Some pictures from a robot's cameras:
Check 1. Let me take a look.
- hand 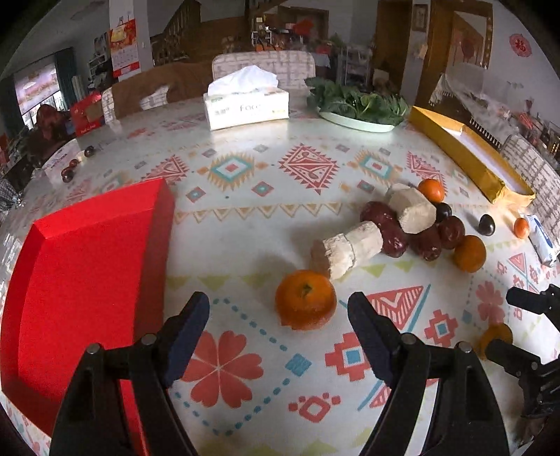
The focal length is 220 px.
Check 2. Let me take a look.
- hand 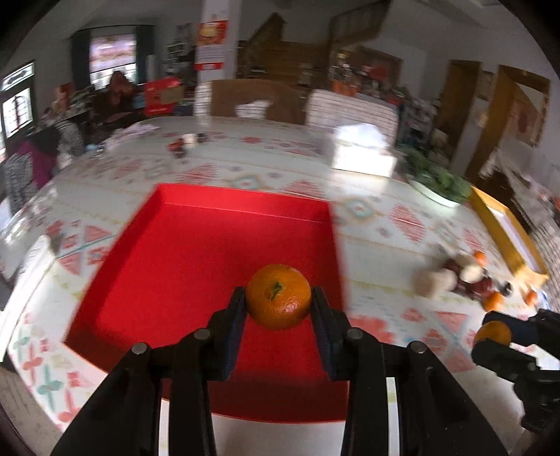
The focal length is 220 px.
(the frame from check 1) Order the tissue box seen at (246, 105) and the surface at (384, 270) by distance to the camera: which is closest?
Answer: The surface at (384, 270)
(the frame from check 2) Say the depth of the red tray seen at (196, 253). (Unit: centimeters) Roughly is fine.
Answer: ~22 centimetres
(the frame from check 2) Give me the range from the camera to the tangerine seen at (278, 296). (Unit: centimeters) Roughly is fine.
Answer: ~10 centimetres
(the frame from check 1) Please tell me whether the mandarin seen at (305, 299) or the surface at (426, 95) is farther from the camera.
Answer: The surface at (426, 95)
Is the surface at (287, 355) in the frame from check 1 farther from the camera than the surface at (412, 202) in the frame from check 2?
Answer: No
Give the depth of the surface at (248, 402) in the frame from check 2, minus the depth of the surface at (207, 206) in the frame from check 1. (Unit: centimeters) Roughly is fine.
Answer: -7 centimetres
